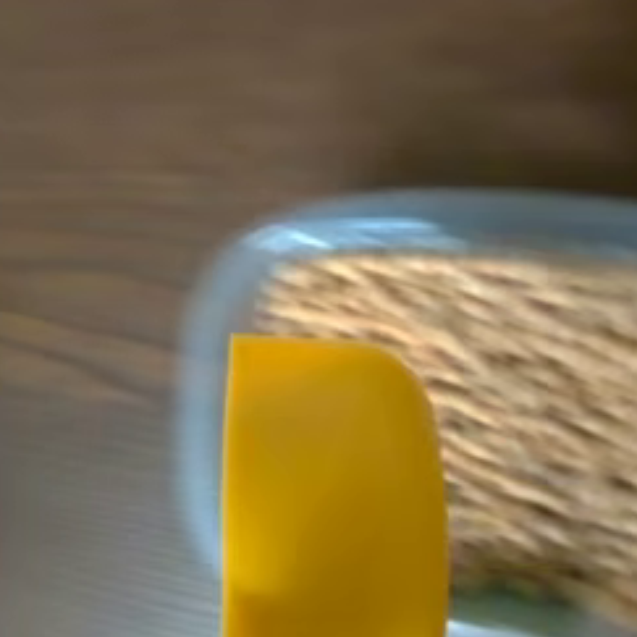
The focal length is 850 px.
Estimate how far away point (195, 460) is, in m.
0.332
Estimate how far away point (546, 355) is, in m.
0.221
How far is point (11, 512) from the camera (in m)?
0.383
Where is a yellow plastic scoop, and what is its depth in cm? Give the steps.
Position in the image: (336, 570)
Opposite edges: (224, 538), (444, 538)
Size in pixels = 444 - 224 = 220 px
True size ≈ 3.1 cm
Distance from the camera = focal length × true size / size in pixels = 850 × 3.1 / 220 = 12.0 cm
